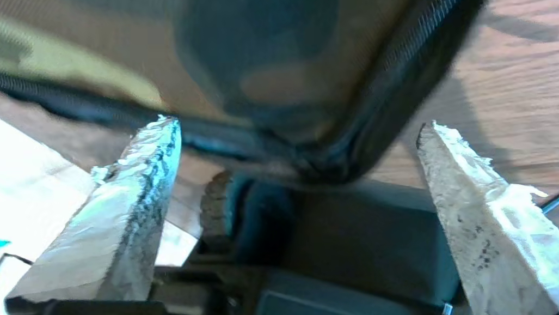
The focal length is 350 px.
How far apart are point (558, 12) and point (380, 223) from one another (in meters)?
0.27

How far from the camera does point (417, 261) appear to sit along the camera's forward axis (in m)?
0.38

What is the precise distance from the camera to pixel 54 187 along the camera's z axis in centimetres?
77.8

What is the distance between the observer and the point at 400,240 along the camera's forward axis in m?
0.41

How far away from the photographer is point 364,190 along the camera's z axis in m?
0.48

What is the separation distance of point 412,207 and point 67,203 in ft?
2.58

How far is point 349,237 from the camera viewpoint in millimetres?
422

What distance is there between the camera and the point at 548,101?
12.59 inches

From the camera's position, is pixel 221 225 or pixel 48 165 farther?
pixel 48 165

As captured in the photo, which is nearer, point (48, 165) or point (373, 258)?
point (373, 258)

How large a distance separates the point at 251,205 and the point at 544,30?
345 mm

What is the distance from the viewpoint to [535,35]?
0.27 meters

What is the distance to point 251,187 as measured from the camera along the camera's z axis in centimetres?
47.2

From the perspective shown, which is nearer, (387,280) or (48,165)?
(387,280)

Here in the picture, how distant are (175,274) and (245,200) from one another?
0.12m

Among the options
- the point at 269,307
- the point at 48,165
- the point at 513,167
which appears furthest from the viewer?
the point at 48,165

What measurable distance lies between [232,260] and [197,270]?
0.04 m

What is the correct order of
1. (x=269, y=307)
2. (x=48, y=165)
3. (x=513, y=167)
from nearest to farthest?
(x=269, y=307), (x=513, y=167), (x=48, y=165)

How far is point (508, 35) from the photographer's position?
277mm

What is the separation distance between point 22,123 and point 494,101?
0.69m

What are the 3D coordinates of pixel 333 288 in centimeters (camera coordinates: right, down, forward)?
(5.2, 12.5, 33.7)

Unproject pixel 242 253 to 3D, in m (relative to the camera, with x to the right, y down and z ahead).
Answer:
(-0.045, 0.114, 0.415)

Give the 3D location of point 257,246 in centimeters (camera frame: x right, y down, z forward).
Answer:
(-2.8, 11.0, 43.2)
